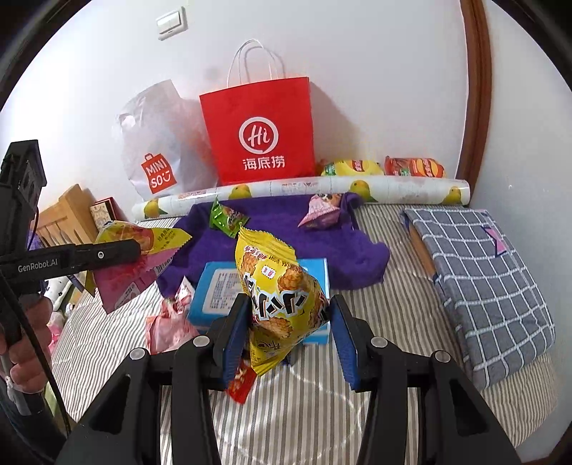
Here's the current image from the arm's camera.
> How far away from the viewer does point (321, 308) sit?
106 mm
> From point (430, 295), how far is point (297, 180)?
329 mm
> For this image, determine the depth of point (297, 180).
440 mm
> How far does the camera sit from point (430, 295)?
263 mm
> For the log: distance between point (321, 308) and point (344, 383)?
152 mm
> How much farther from the camera is point (447, 126) than point (300, 406)?
257 mm
> Estimate depth: point (344, 383).
194 mm
> What's the depth of point (203, 182) in this frame?
495 mm
